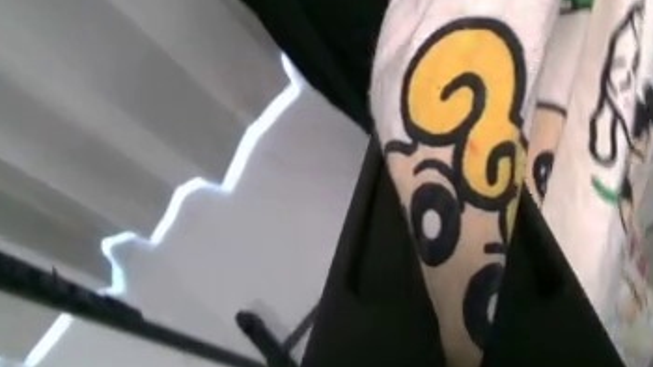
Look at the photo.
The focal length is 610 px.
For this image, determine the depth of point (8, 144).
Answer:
Maybe 1.07 m.
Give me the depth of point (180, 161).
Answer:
It's roughly 1.32 m from the lens.
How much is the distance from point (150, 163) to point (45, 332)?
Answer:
Roughly 0.42 m.
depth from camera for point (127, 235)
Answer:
Maybe 1.37 m.
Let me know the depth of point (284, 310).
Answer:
1.25 m.
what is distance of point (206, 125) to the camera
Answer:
Point (206, 125) sits about 1.31 m away.
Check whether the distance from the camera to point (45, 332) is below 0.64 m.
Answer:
No
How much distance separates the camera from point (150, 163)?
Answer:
Roughly 1.27 m from the viewpoint.
